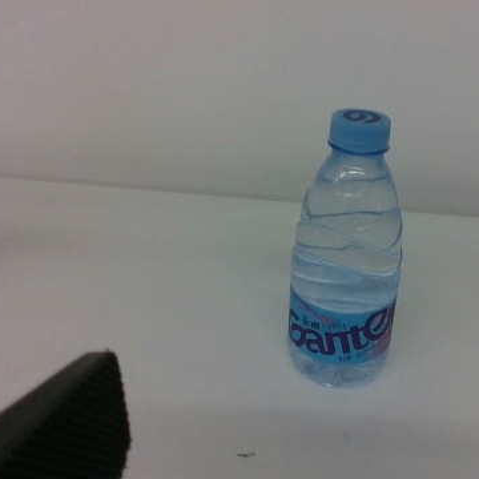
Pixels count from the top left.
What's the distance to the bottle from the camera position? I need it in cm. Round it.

33

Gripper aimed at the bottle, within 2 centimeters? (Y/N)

N.

